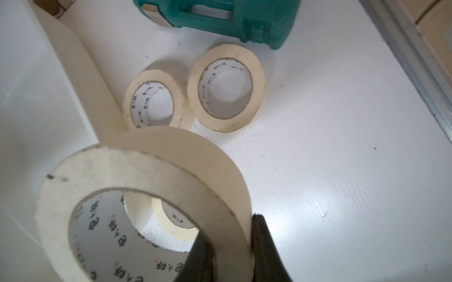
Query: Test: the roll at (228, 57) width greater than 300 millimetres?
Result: No
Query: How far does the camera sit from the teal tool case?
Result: 197 millimetres.
